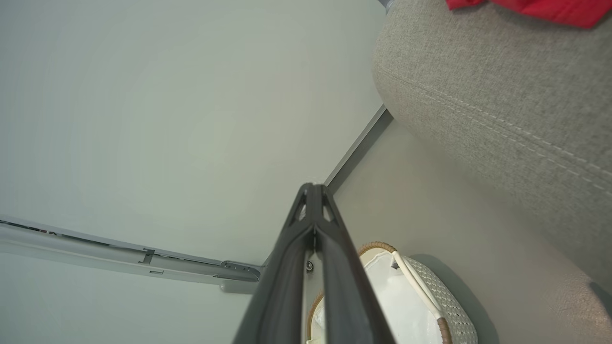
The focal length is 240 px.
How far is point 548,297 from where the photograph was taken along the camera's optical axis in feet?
1.05

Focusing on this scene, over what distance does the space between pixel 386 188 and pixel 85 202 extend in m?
0.84

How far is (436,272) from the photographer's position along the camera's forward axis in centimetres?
46.4

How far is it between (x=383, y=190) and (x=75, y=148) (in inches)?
31.34

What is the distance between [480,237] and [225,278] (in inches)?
29.61

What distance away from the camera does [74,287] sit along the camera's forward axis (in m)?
0.55

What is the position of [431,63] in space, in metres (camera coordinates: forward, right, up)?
(0.222, 0.120, 0.104)

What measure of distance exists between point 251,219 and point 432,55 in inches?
28.14

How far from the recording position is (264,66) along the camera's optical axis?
55.1cm

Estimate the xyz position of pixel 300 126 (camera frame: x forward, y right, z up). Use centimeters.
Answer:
(65.4, -1.3, 12.6)

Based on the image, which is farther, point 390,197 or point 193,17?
point 390,197

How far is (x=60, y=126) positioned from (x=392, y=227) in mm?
829

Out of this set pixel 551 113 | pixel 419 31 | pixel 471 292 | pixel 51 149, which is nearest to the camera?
pixel 551 113

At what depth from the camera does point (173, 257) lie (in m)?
0.81

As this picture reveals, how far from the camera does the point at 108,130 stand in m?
0.55

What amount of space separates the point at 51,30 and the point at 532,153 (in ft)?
2.45

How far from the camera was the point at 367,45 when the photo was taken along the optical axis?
0.57 m

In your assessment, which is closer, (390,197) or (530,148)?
(530,148)

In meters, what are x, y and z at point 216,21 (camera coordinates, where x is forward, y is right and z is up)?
(0.484, -0.188, 0.317)

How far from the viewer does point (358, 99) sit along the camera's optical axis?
2.118ft

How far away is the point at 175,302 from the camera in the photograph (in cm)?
65.8

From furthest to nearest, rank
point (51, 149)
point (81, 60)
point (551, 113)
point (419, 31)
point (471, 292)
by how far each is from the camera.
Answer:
point (51, 149) > point (81, 60) > point (471, 292) > point (419, 31) > point (551, 113)
